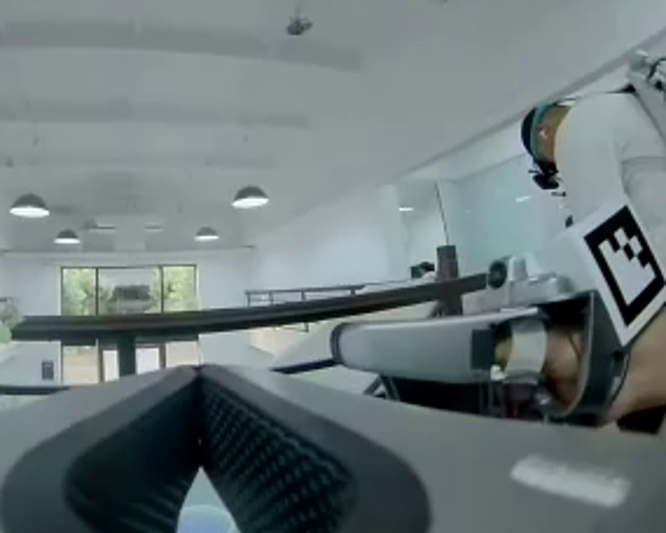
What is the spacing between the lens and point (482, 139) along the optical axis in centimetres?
377.8

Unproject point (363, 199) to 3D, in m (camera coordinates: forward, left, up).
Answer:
(5.059, -0.439, 0.909)

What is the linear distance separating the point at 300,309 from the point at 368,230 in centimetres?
374.9

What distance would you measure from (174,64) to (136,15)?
0.769m

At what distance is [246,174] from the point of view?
589.3cm

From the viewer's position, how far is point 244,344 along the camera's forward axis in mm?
7137

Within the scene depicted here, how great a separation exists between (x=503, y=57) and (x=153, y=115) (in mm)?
4271

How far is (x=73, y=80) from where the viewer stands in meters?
2.835

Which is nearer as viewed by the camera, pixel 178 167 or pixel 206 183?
pixel 178 167

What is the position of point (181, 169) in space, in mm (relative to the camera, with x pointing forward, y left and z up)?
(5150, 2369, 1545)

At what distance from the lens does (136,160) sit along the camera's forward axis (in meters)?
4.581

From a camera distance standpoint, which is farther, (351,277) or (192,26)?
(351,277)

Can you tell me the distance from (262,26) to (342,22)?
82.3cm

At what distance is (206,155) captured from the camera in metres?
5.118

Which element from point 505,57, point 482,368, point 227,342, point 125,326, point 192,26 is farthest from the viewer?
point 227,342

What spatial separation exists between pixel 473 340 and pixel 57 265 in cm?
658.0

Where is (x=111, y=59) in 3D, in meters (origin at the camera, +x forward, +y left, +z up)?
(2.742, 2.177, 2.164)

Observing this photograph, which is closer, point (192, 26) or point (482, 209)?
point (192, 26)

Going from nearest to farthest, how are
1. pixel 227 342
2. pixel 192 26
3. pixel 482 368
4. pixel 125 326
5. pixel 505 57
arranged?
pixel 482 368, pixel 125 326, pixel 192 26, pixel 505 57, pixel 227 342

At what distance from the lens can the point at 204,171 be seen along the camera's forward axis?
5458mm

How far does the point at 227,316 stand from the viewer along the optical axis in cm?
117.8

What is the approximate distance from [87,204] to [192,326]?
5.626 m

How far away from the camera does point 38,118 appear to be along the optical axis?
3.079 metres
